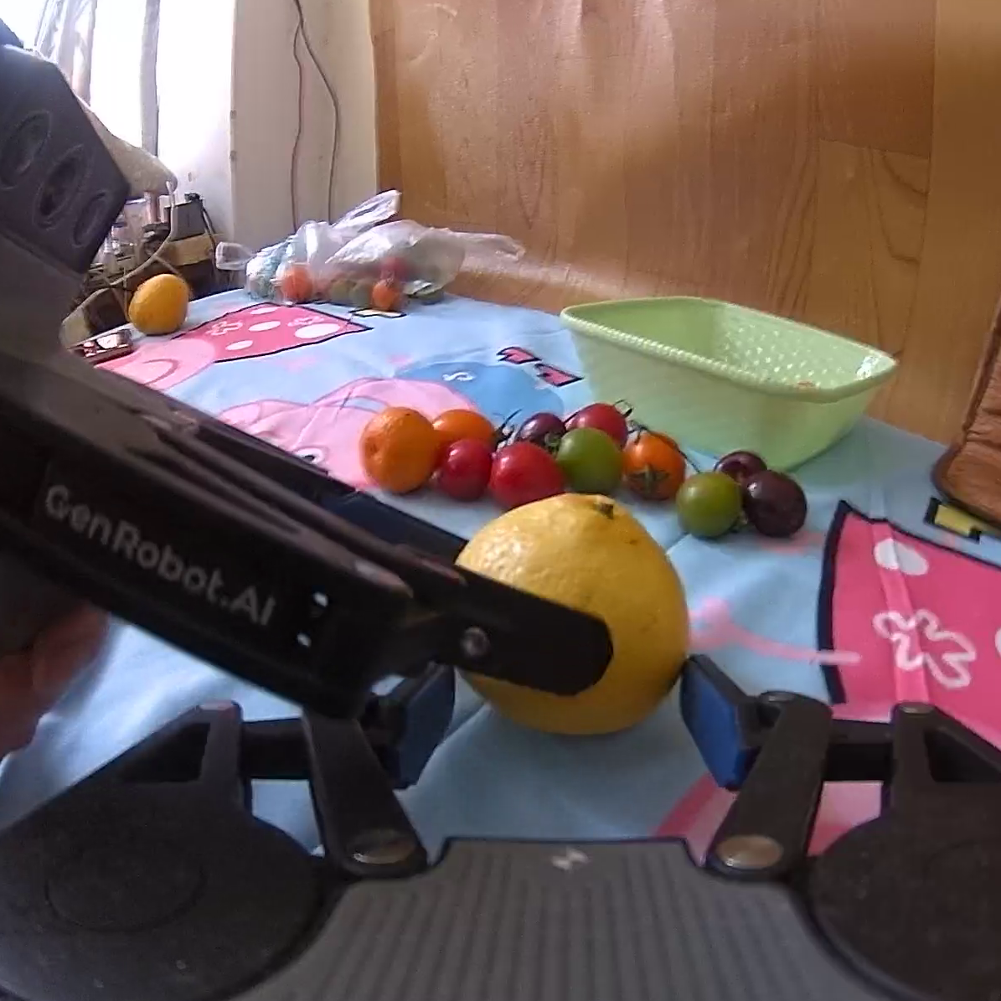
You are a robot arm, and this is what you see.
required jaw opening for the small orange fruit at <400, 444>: 3.5cm
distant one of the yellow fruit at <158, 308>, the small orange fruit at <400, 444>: the yellow fruit
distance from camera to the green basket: 28.3cm
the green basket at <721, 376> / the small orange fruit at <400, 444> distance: 14.9cm
